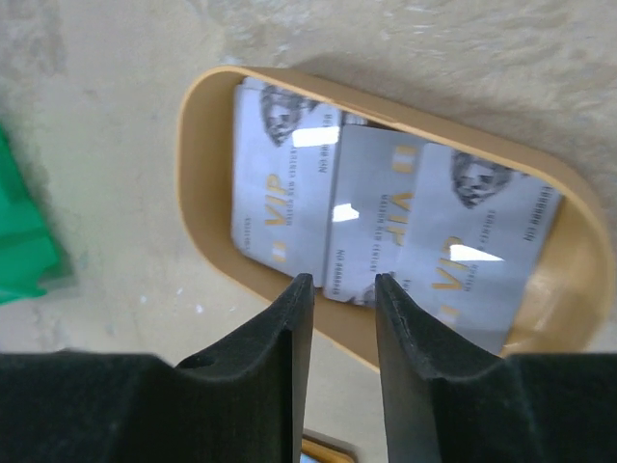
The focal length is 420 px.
Which is farther away in this picture, the point at [67, 183] or the point at [577, 124]? Answer in a sentence. Answer: In terms of distance to the camera, between the point at [67, 183] and the point at [577, 124] the larger belongs to the point at [67, 183].
Compute the depth of the point at [604, 128] in camera coordinates. Give it in cm. Answer in a sentence. Answer: The depth of the point at [604, 128] is 13.7 centimeters.
Find the depth of the point at [83, 317]. Give it in cm. Answer in a sentence. Answer: The point at [83, 317] appears at a camera distance of 43.8 centimeters.
Which is the far one, the point at [70, 331] or the point at [129, 445]? Answer in a sentence. Answer: When the point at [70, 331] and the point at [129, 445] are compared by camera distance, the farther is the point at [70, 331].
What's the depth of the point at [134, 243] in this frame? Give it in cm. Answer in a sentence. Answer: The camera is separated from the point at [134, 243] by 33.9 centimeters.
